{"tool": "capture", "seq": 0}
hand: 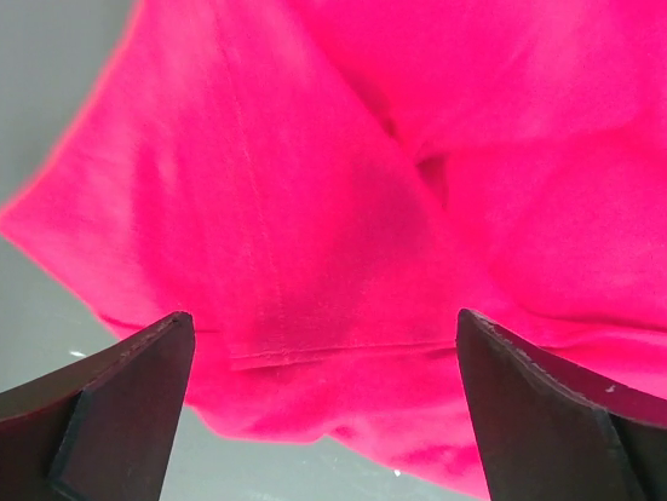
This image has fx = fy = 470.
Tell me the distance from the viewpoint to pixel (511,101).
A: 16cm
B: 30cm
A

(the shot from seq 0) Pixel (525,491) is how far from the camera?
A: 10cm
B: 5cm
A

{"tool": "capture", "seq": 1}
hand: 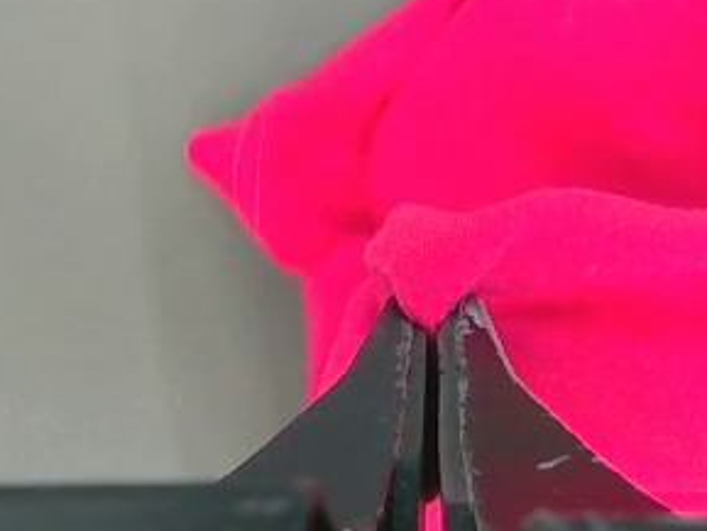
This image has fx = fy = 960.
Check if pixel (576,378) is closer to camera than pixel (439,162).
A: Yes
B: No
A

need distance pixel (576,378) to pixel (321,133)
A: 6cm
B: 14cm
B

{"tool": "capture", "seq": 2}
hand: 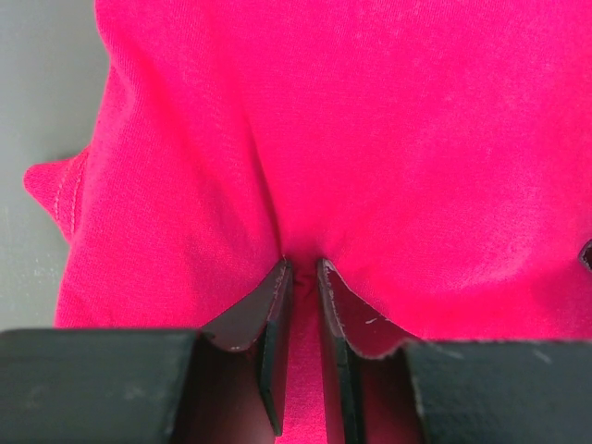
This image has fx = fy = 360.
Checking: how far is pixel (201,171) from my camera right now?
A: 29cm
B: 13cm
B

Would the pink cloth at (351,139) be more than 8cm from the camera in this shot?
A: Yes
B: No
A

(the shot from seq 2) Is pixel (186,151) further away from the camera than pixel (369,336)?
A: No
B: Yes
B

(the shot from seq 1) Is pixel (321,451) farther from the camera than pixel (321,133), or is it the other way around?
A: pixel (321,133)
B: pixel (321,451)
A

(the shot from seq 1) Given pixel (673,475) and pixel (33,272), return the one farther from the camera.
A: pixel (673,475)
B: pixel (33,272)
B

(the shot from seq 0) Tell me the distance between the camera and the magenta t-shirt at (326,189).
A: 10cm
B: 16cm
B

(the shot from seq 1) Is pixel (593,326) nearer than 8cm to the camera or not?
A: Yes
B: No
B

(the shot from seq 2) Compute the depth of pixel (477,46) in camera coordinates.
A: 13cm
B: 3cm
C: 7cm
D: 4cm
A

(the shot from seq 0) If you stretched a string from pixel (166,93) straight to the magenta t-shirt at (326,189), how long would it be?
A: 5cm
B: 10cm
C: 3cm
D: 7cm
D

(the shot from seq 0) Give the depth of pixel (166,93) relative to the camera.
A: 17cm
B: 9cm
A

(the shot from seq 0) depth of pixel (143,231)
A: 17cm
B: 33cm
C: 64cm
A

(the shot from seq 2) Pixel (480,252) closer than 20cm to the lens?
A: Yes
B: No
A

